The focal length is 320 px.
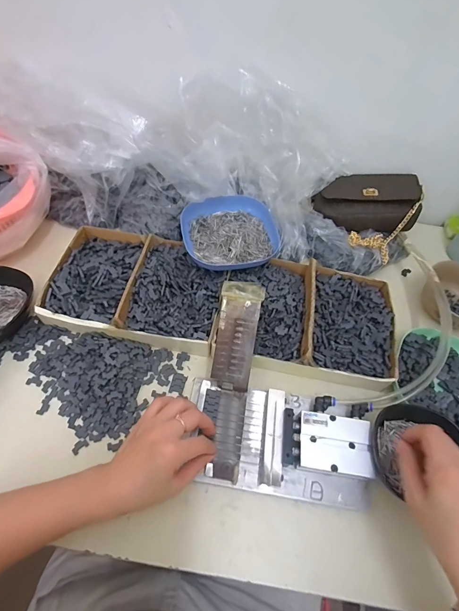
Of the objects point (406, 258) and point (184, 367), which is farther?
point (406, 258)

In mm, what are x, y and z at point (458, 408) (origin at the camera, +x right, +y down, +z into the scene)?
(300, 135, 423)

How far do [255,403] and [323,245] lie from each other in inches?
11.78

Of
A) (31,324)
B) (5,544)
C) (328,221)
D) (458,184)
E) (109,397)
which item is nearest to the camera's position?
(5,544)

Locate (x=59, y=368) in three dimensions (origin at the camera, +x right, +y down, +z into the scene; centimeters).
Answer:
(-22.3, 8.2, 42.1)

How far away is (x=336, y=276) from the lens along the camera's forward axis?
0.49m

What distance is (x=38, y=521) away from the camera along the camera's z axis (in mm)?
280

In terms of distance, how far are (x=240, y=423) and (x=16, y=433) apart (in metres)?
0.27

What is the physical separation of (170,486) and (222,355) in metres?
0.15

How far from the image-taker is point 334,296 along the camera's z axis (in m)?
0.47

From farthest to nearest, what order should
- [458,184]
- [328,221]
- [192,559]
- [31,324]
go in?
1. [458,184]
2. [328,221]
3. [31,324]
4. [192,559]

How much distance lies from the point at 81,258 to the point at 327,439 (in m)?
0.42

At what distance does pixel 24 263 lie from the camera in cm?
51.2

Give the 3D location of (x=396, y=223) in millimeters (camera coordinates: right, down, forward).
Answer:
(276, -136, 533)

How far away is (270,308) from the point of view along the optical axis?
45.6 centimetres

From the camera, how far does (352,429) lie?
0.38 metres

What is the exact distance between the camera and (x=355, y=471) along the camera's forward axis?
35.4 centimetres

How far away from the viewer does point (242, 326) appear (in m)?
0.41

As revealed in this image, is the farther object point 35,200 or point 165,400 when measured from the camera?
point 35,200

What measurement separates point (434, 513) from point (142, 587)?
36.2 cm

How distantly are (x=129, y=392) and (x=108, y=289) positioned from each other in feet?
0.50

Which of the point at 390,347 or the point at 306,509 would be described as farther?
the point at 390,347

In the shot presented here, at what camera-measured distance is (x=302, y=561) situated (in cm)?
33.4
